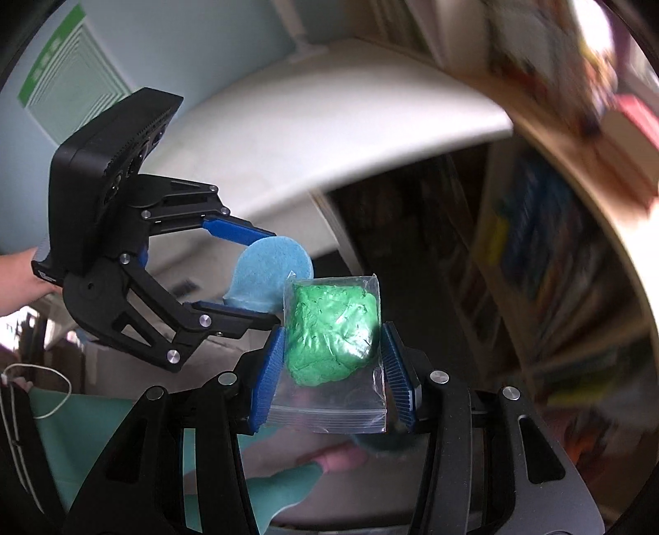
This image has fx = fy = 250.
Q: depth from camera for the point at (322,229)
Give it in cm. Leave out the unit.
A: 36.0
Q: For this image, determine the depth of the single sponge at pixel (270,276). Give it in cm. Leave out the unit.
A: 15.5
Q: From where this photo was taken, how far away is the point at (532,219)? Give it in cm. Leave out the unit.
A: 30.6
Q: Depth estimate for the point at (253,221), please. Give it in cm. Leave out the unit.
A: 23.9
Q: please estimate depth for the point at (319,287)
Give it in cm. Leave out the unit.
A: 12.3
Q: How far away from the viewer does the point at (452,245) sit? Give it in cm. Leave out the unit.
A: 69.2
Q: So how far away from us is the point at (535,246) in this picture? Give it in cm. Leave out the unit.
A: 33.1
